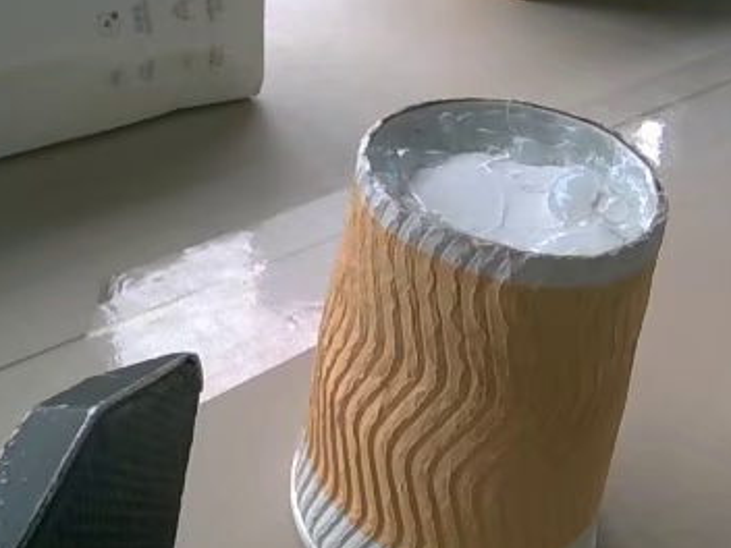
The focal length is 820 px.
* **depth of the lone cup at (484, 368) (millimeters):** 124
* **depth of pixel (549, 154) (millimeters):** 144
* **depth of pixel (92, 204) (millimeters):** 271
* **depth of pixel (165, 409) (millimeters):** 92
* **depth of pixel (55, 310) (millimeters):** 226
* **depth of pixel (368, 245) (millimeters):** 130
